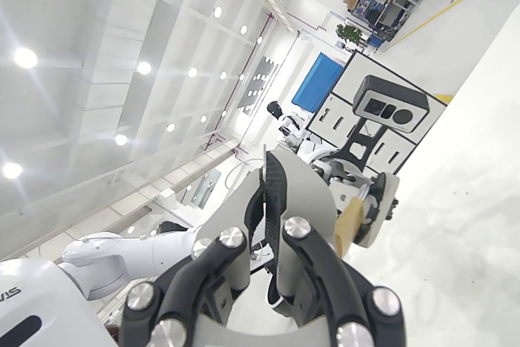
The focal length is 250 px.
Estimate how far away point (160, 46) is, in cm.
422.4
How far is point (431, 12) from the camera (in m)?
4.21
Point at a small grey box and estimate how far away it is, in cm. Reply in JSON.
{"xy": [395, 105], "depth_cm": 24.7}
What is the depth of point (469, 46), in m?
2.35
